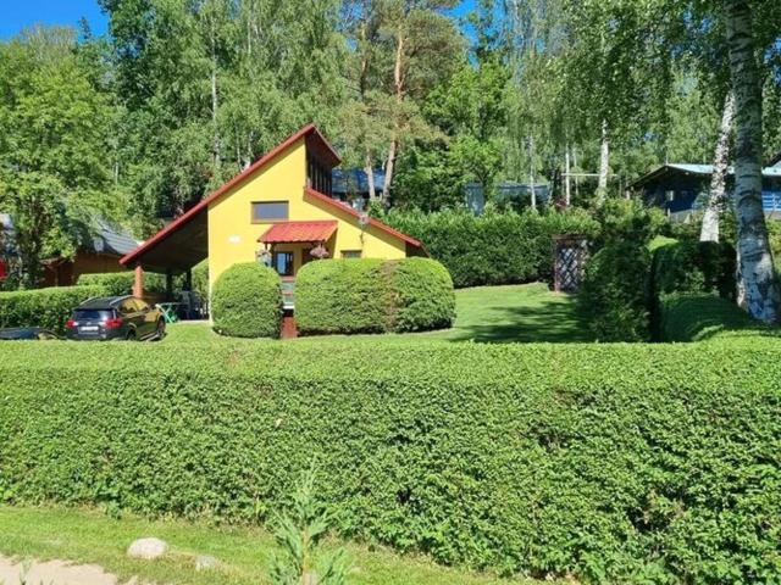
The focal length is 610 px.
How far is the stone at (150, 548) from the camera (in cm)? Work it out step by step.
Opposite edges: (127, 548), (167, 548)
Real size: about 31.4 cm
Size in the image = 167 - 127 = 40 px
Distance from the camera = focal length * real size / size in the image = 610 * 31.4 / 40 = 478.9 cm
